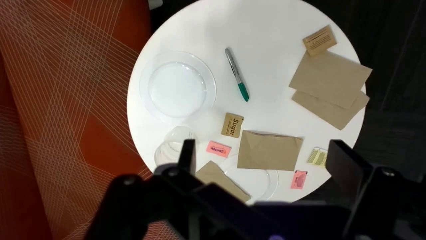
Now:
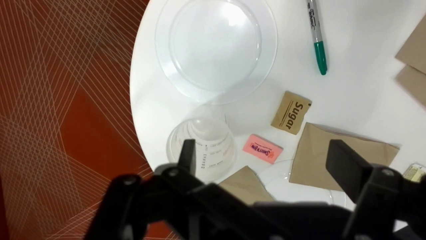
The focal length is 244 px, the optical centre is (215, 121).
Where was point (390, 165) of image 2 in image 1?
[300, 150]
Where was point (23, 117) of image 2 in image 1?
[50, 139]
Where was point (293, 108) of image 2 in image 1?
[232, 122]
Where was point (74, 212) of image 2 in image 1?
[97, 205]
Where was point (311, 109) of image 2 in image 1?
[244, 122]
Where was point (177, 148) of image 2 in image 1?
[161, 157]
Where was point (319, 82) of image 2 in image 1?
[246, 105]
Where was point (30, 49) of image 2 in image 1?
[49, 90]
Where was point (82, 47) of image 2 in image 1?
[88, 84]
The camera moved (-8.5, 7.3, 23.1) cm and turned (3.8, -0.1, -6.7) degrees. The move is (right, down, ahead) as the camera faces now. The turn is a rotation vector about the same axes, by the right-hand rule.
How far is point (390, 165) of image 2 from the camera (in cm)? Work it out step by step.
In image 1: (300, 150)
Lens distortion: small
Without the rotation = (300, 150) rotated by (-3.8, 0.1, 6.7) degrees = (296, 176)
Shift in x = 296 − 390 = -94 px
Pixels from centre = 296 − 215 = 81 px
Depth = (focal length × move right − pixels from centre × move ahead) / shift = (244 × (-8.5) − 81 × 23.1) / (-94) = (-2074 − 1871.1) / (-94) = -3945.1 / (-94) = 42.0 cm
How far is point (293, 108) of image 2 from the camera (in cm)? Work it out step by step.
In image 1: (232, 122)
Lens distortion: small
Without the rotation = (232, 122) rotated by (-3.8, 0.1, 6.7) degrees = (231, 140)
Shift in x = 231 − 293 = -62 px
Pixels from centre = 231 − 215 = 16 px
Depth = (focal length × move right − pixels from centre × move ahead) / shift = (244 × (-8.5) − 16 × 23.1) / (-62) = (-2074 − 369.6) / (-62) = -2443.6 / (-62) = 39.4 cm
